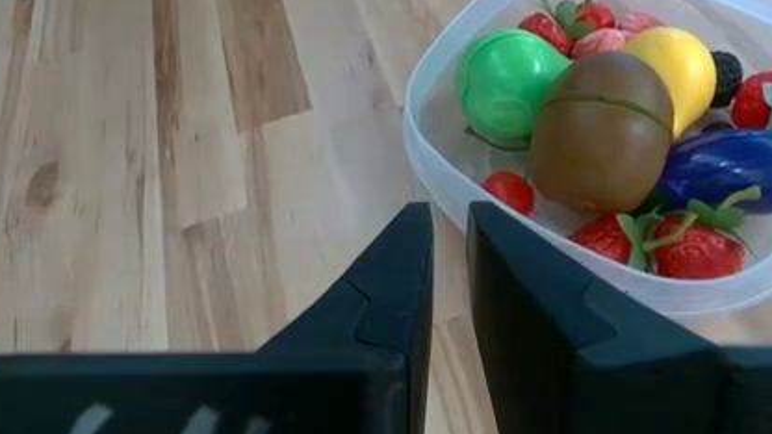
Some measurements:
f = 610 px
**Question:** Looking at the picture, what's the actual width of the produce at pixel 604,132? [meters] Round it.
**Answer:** about 0.05 m

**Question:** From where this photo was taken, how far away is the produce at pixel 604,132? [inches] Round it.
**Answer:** about 9 in

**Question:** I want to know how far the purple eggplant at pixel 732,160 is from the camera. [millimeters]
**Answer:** about 236 mm

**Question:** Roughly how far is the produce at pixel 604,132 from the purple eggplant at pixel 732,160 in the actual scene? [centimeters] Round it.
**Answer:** about 6 cm

